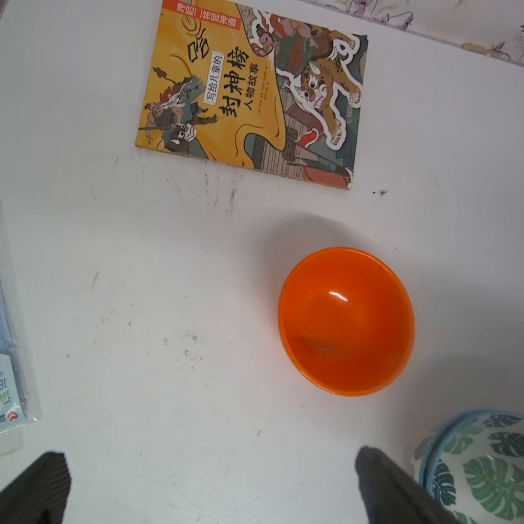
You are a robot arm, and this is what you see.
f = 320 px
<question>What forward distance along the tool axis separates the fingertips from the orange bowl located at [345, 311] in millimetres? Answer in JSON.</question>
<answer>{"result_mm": 196}</answer>
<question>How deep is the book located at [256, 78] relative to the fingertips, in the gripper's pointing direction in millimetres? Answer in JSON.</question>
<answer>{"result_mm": 342}</answer>
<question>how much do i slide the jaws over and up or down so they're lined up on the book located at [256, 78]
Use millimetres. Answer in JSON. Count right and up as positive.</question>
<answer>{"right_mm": 45, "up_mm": 115}</answer>
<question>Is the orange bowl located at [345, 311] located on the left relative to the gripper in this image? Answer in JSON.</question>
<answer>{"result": false}</answer>
